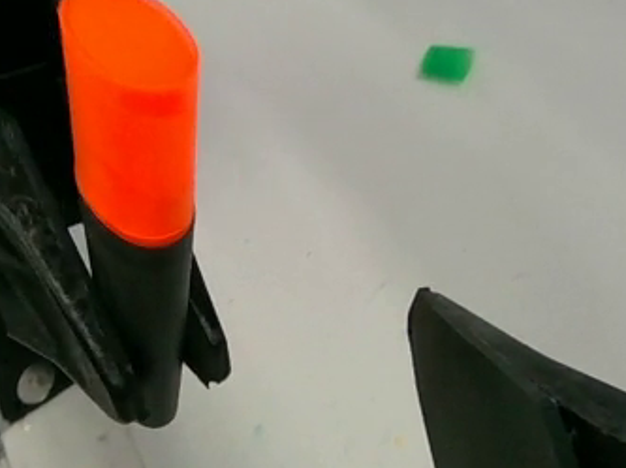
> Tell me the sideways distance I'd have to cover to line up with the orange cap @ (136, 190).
Left: 1.0cm.
